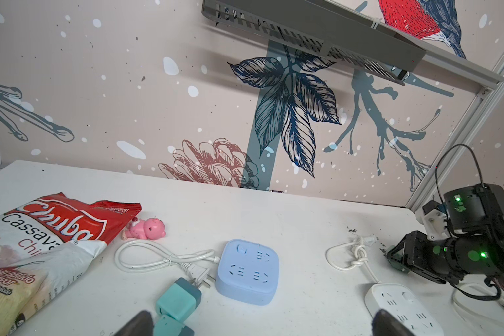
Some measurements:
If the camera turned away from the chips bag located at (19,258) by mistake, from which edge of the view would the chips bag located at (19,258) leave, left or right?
Left
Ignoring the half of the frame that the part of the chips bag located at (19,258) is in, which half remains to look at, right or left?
Right
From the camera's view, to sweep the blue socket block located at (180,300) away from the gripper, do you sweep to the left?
Yes
